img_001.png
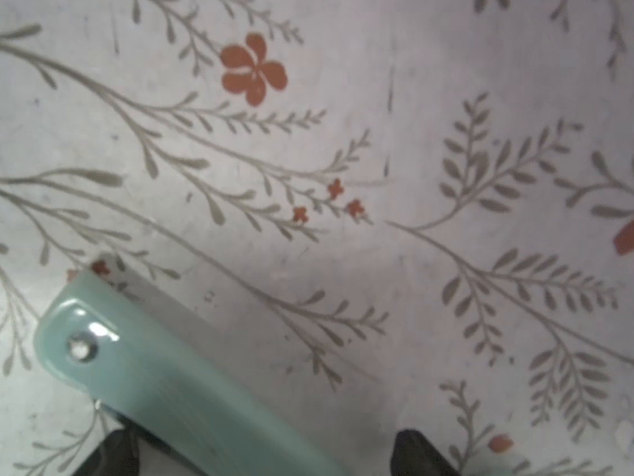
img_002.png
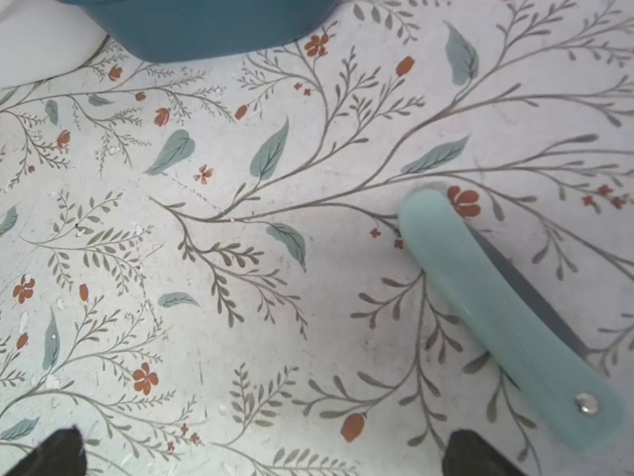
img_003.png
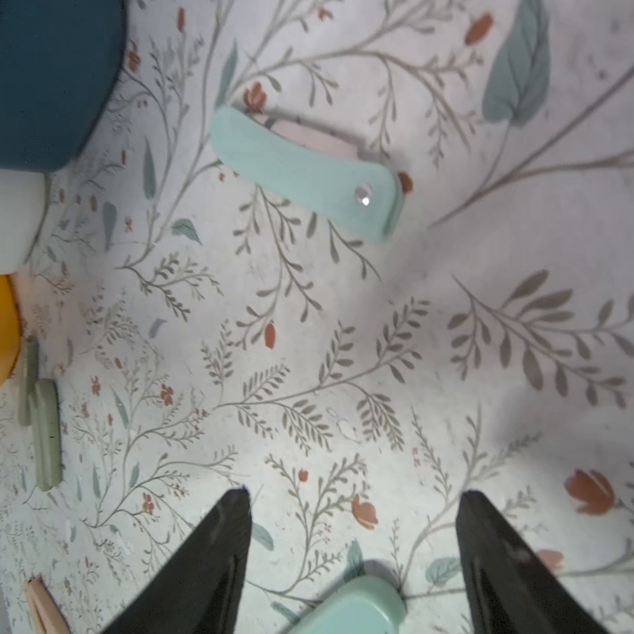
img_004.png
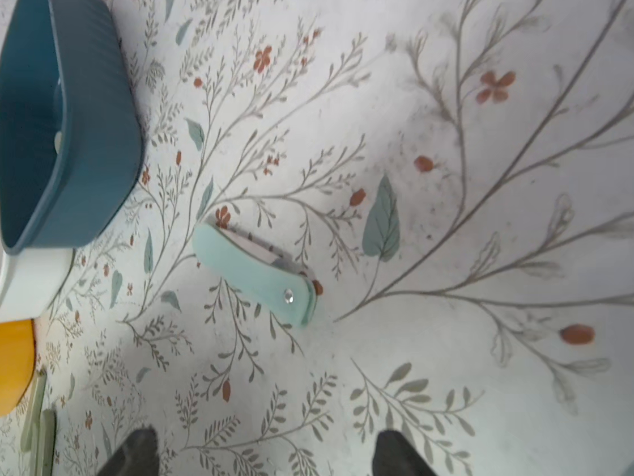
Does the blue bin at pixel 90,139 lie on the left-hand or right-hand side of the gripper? left
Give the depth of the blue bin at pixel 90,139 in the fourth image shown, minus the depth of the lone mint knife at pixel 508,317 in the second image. 13.1 cm
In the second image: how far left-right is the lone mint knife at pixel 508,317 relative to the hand 8.7 cm to the right
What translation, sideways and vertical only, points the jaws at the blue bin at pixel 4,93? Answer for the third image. 18.0 cm to the left, 10.0 cm up
